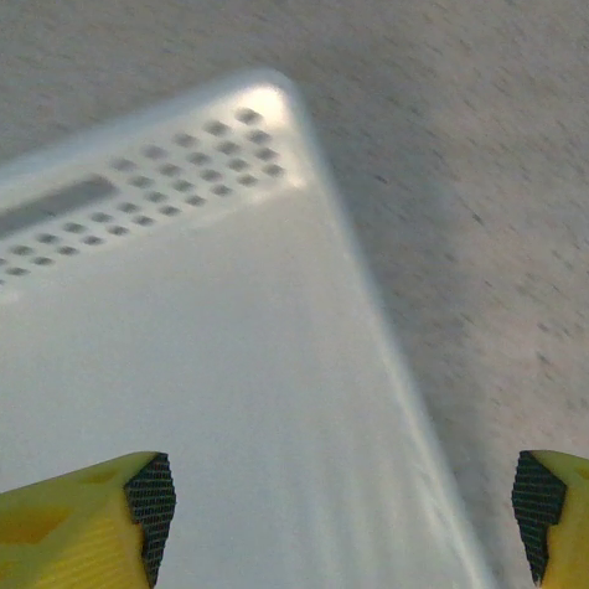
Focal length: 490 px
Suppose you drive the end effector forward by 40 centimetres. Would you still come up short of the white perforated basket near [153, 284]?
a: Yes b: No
b
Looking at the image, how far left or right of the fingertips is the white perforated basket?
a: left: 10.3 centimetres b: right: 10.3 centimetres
a
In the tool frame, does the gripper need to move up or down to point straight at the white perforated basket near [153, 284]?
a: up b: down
b
